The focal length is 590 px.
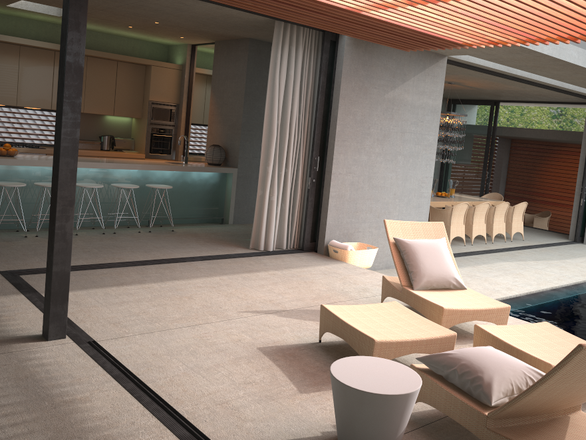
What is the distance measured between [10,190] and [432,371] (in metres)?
5.74

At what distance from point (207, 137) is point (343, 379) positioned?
24.8 feet

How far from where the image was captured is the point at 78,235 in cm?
750

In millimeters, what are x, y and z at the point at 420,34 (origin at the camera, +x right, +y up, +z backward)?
(1396, 2028, -6285)

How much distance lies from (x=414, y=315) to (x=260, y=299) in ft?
5.28

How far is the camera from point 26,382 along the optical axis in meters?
3.46

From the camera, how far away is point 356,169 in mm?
7978

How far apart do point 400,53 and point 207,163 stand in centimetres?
366

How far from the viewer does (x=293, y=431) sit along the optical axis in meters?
3.23

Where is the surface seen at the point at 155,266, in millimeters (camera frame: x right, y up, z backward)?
(-1477, -498, -6423)

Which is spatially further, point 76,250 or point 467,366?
point 76,250

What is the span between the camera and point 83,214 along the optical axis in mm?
8067

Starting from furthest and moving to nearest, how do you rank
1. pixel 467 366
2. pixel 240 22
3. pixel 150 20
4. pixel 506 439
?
1. pixel 150 20
2. pixel 240 22
3. pixel 467 366
4. pixel 506 439

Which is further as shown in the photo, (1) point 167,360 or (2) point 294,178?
(2) point 294,178

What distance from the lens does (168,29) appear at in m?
9.03

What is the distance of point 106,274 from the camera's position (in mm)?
5928

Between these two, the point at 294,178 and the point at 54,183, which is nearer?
the point at 54,183

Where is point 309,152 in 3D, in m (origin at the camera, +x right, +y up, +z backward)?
(0.22, 0.91, -7.88)

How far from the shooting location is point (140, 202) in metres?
8.57

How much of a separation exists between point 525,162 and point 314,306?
1562 centimetres

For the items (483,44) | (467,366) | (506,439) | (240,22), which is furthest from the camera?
(240,22)

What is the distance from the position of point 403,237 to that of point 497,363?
2.56 meters

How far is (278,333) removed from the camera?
470 centimetres
